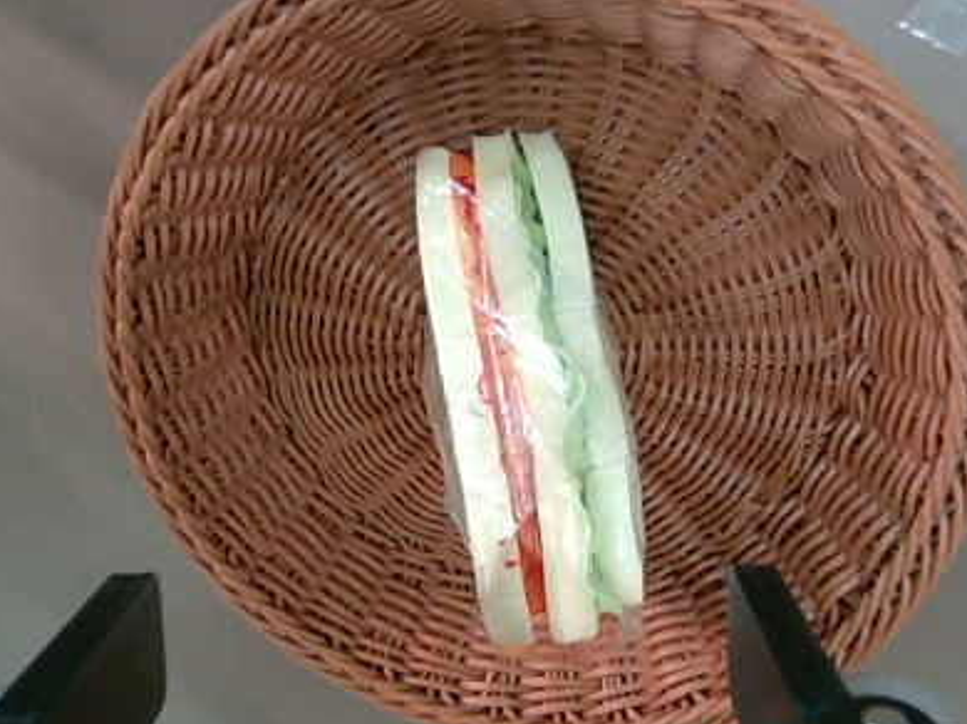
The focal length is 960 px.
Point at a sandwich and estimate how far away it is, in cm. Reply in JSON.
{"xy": [534, 415], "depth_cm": 27.2}
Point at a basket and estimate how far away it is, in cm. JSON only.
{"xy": [797, 278], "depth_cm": 33.1}
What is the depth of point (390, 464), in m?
0.379
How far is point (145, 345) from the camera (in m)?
0.339
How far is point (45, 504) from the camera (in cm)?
43.5
